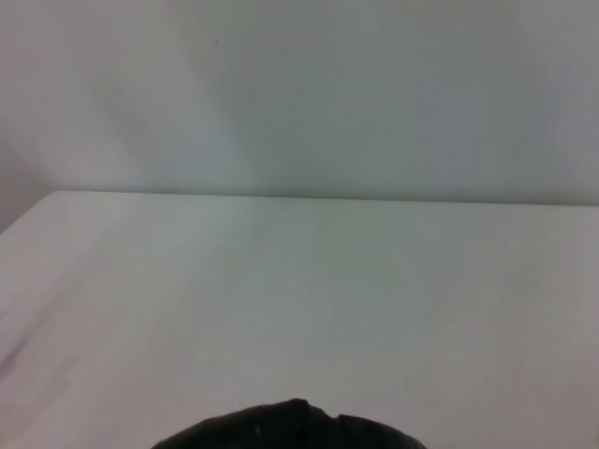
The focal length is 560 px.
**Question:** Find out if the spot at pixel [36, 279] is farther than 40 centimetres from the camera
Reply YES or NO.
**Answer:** YES

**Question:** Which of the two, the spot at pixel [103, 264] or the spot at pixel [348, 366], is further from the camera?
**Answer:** the spot at pixel [103, 264]

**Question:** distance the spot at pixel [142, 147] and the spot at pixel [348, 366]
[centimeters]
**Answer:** 38.8 centimetres

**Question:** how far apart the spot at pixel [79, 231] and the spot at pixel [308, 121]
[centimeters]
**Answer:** 36.8 centimetres

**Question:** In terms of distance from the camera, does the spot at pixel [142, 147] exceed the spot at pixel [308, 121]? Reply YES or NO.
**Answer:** YES

